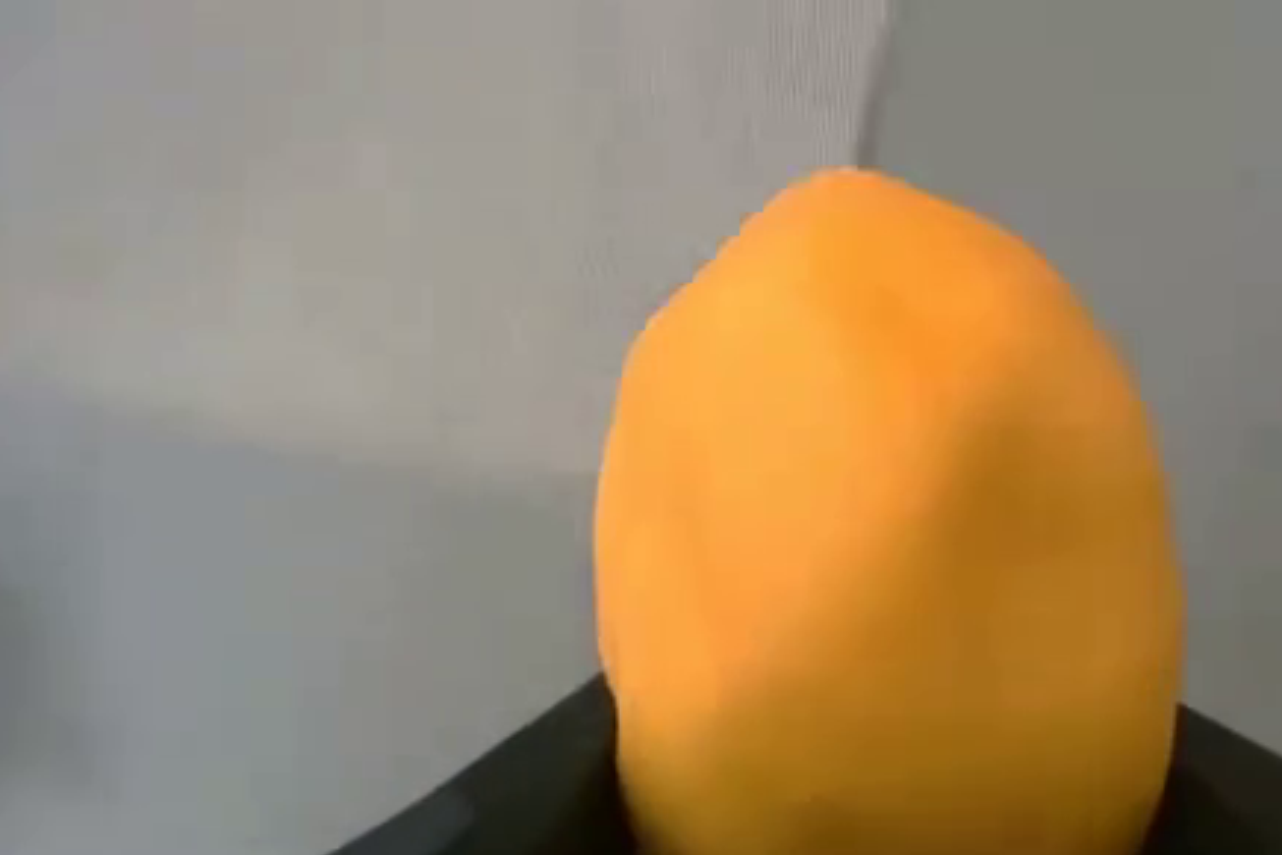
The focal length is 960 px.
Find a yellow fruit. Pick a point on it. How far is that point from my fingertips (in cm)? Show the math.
Where the fingertips would meet: pixel (860, 706), depth ≈ 11.0 cm
Yellow fruit: pixel (891, 585), depth ≈ 6.6 cm
Forward = object depth - fingertip depth = 6.6 - 11.0 = -4.4 cm
Right of the fingertips ≈ -0.2 cm
Down from the fingertips ≈ -1.6 cm
Total distance = sqrt(forward^2 + right^2 + down^2) = sqrt((-4.4)^2 + (-0.2)^2 + (-1.6)^2) = 4.7 cm
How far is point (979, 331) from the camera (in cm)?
6.9
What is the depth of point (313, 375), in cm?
16.8
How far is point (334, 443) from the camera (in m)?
0.166
